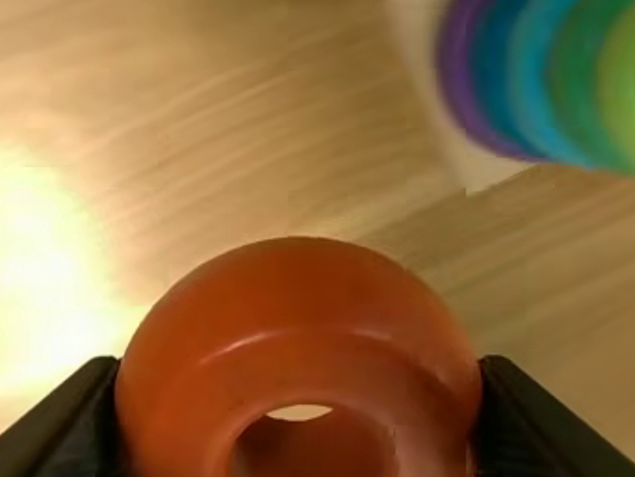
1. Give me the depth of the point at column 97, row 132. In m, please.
The camera is 0.26m from the point at column 97, row 132.
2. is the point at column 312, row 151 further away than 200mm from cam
yes
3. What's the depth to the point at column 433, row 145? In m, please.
It's about 0.30m away.
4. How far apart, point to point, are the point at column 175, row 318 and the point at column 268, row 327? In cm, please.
I get 1cm.
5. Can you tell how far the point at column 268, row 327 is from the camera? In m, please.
The camera is 0.08m from the point at column 268, row 327.
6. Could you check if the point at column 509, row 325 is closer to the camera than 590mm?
yes
